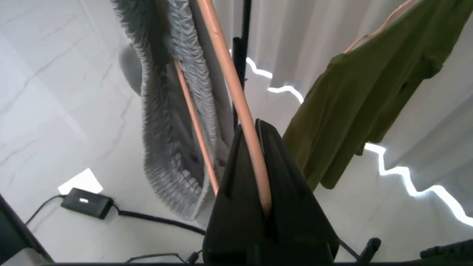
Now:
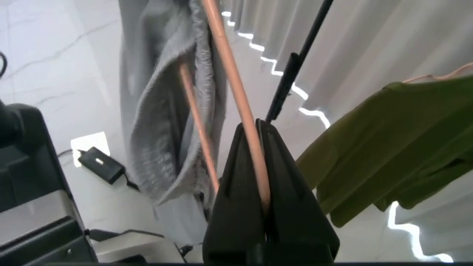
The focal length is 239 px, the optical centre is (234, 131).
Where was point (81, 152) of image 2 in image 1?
[62, 197]
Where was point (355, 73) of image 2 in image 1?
[309, 40]
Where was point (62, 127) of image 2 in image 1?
[35, 178]
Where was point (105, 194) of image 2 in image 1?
[99, 231]
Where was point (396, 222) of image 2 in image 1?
[386, 168]
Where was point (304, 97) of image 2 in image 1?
[269, 76]
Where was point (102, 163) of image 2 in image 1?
[87, 201]
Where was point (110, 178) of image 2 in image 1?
[99, 213]
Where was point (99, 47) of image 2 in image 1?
[51, 86]
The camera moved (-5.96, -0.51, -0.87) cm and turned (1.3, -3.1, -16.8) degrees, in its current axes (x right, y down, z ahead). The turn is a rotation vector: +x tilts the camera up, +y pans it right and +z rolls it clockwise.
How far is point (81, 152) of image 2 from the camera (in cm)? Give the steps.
Match in image 1: (62, 197)
Lens distortion: small
With the camera's turn undone = (62, 197) rotated by (-1.3, 3.1, 16.8) degrees = (68, 151)
Shift in x = 68 − 81 = -13 px
Pixels from centre = 68 − 234 = -166 px
Depth = (focal length × move right − pixels from centre × move ahead) ÷ shift = (239 × (-5.96) − (-166) × (-0.87)) ÷ (-13) = (-1424.44 − 144.42) ÷ (-13) = -1568.86 ÷ (-13) = 120.7 cm
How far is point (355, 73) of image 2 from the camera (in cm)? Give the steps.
Match in image 1: (309, 40)
Lens distortion: small
With the camera's turn undone = (309, 40) rotated by (-1.3, 3.1, 16.8) degrees = (346, 72)
Shift in x = 346 − 355 = -9 px, too small to triangulate
Depth ≈ 126.6 cm
